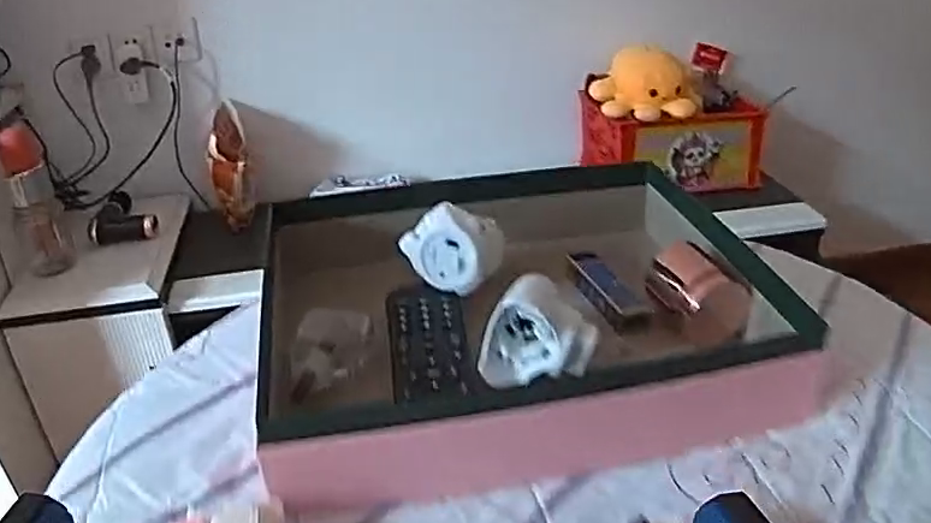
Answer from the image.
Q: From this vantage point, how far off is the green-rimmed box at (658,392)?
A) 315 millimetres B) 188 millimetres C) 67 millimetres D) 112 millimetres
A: A
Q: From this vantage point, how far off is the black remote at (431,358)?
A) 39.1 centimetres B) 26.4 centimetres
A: A
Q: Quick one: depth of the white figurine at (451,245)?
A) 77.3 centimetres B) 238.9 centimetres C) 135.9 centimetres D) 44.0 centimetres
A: D
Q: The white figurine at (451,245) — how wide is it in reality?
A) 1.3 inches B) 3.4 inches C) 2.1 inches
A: C
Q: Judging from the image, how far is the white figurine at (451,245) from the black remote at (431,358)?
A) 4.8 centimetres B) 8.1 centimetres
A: B
